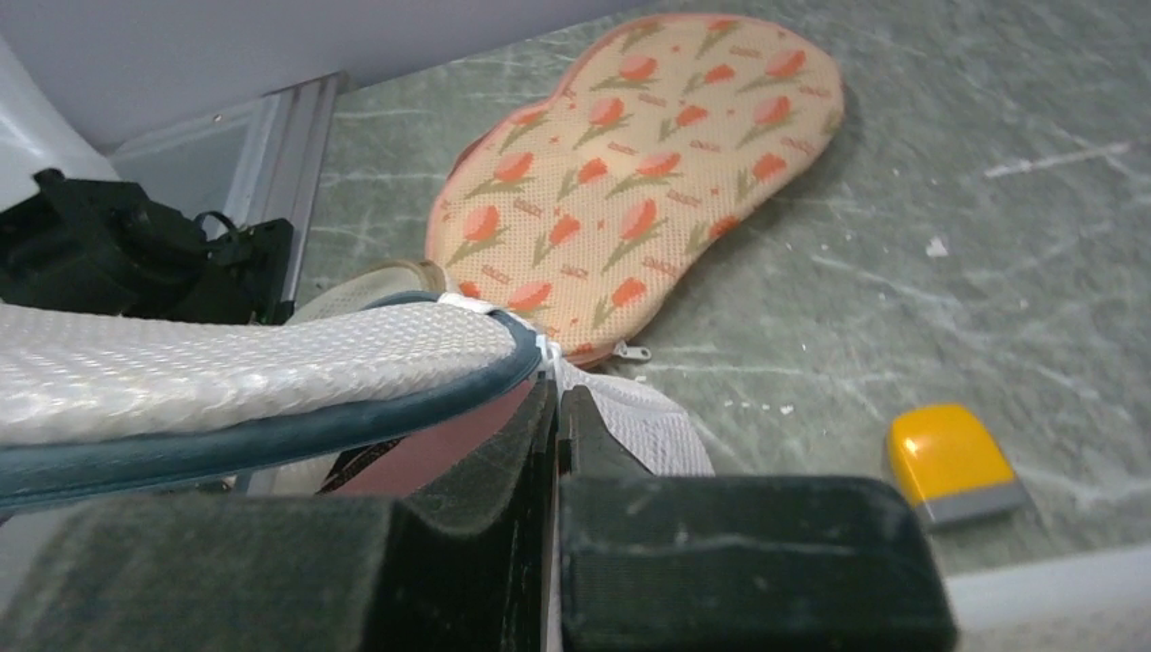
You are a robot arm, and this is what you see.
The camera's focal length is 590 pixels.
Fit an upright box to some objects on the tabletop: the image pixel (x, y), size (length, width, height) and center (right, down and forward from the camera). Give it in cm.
- orange tulip print insole: [580, 212]; [28.2, 18.3, 4.4]; [4.3, -10.9, 40.0] cm

